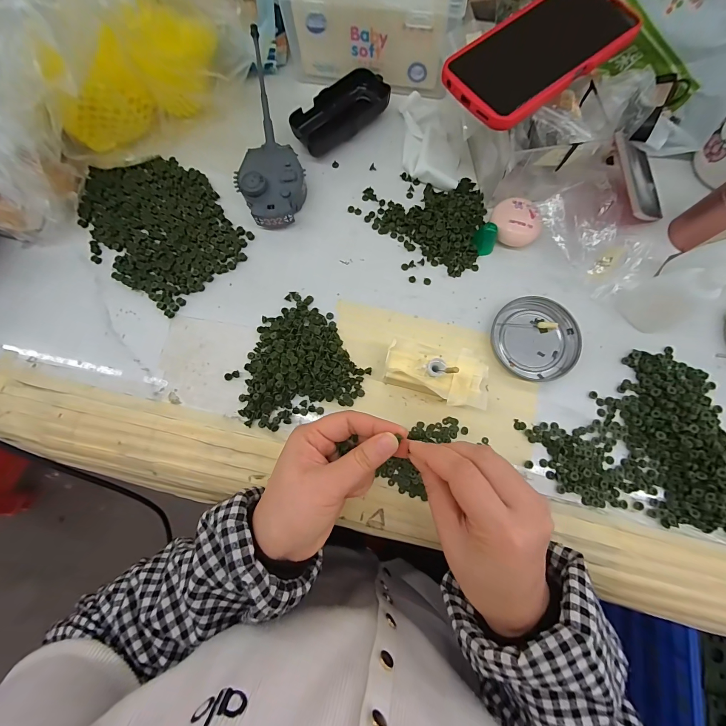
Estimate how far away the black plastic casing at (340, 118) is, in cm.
35.2
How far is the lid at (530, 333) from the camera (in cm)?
30.4
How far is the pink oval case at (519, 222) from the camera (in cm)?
31.8
